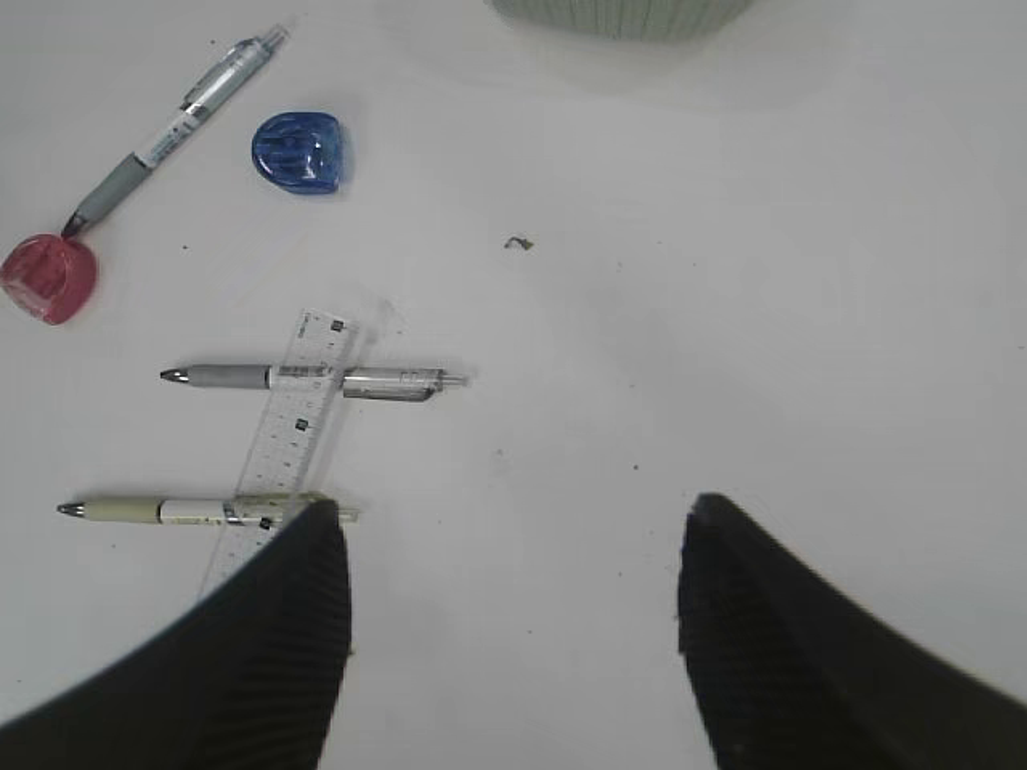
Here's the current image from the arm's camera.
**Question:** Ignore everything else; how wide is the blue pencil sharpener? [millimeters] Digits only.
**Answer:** 42

